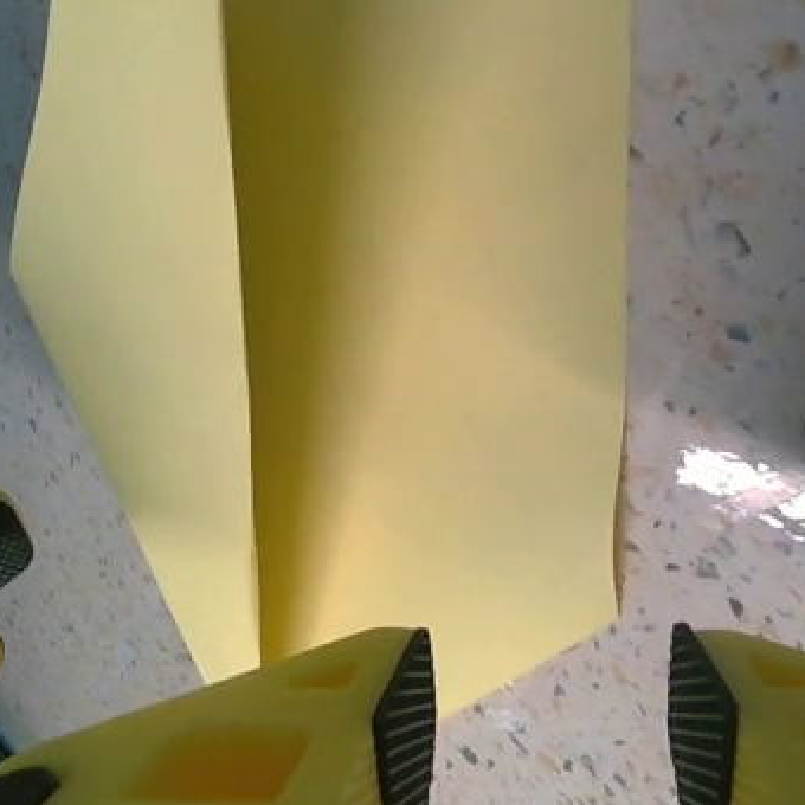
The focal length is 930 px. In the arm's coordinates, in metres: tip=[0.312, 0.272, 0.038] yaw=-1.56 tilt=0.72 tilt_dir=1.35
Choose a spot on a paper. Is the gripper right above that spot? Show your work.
Paper: pixel (427, 41)
Where the gripper would land: (707, 551)
Gap right in the picture ~ -0.043 m
Gap up in the picture ~ 0.060 m
Picture right, in the arm's axes = (cos(yaw), sin(yaw)) = (cos(-1.56), sin(-1.56)) = (0.011, -1.000)
Picture up, in the arm's axes = (-sin(yaw), cos(yaw)) = (1.000, 0.011)
Move = gap right * picture right + gap up * picture up = -0.043 * (0.011, -1.000) + 0.060 * (1.000, 0.011) = (0.060, 0.044) m
Goal = tip + move = (0.312, 0.272) + (0.060, 0.044) = (0.372, 0.316) m
Length of the move = sqrt(0.060**2 + 0.044**2) = 0.074 m
Lined up (within 0.02 m)? 0.074 >= 0.02, so no
